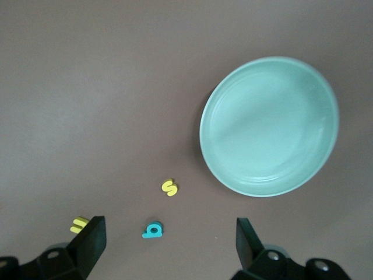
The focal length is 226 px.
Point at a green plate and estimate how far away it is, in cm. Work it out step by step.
Position in the image: (269, 125)
Edge pixels: (217, 179), (320, 75)
Span in the image = sqrt((320 - 217)**2 + (179 - 75)**2) = 146 px
Actual span ~ 19.8 cm
Depth = focal length * actual span / span in the image = 226 * 19.8 / 146 = 30.6 cm
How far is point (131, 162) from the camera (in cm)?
33.8
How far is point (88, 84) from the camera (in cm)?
30.9
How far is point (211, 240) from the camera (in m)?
0.377
